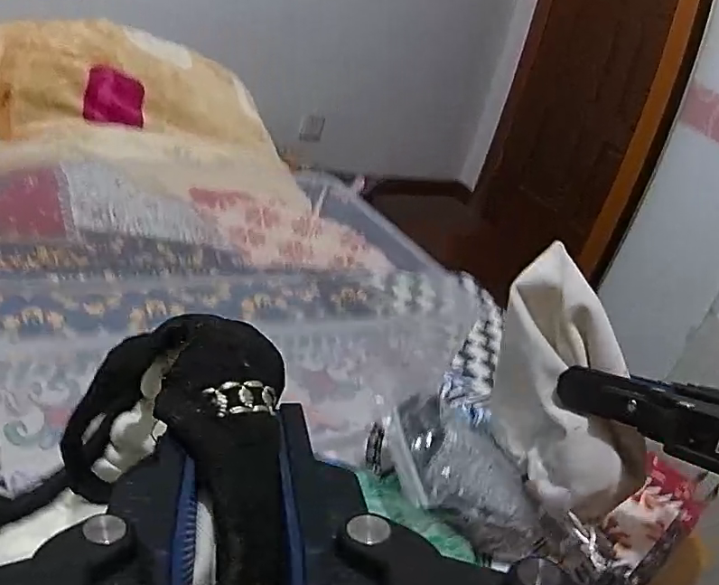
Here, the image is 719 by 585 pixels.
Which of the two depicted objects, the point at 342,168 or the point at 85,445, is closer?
the point at 85,445

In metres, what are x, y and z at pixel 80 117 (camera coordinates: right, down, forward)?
(-0.337, -0.219, 0.600)

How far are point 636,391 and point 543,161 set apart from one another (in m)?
2.095

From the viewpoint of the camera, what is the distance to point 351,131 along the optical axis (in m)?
1.981

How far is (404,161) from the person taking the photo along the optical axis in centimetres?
222.5

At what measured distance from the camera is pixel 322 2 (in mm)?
1596

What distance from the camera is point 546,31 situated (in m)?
2.011

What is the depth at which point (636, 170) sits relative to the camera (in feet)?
3.871

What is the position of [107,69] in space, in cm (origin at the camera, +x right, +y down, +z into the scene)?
(-31.9, -29.7, 63.2)

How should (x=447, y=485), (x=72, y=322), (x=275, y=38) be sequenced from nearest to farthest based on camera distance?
(x=447, y=485) → (x=72, y=322) → (x=275, y=38)

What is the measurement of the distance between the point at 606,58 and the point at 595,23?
0.150m

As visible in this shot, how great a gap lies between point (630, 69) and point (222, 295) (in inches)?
76.67

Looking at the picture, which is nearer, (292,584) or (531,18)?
(292,584)

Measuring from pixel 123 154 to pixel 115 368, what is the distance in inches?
20.75

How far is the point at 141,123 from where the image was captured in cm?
65.8

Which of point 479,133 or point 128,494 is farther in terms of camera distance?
point 479,133

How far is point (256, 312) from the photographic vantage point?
1.109 feet

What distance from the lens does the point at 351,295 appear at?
36.1 cm

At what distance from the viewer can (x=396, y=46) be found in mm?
1866

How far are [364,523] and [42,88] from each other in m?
0.683

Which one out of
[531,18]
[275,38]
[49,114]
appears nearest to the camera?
[49,114]

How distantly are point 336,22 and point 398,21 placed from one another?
0.860ft

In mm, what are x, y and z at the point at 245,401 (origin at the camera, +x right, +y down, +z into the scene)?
(-22, 22, 106)
